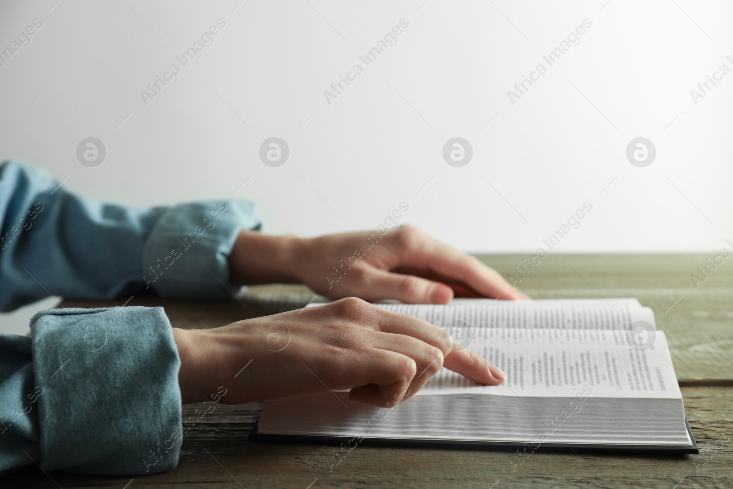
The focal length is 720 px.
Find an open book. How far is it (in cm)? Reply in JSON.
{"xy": [537, 397], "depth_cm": 38.1}
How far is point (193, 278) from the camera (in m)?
0.559
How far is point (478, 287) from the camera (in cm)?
56.4
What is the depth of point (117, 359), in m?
0.347
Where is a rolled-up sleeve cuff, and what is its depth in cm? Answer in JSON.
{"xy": [107, 390], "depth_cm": 34.2}
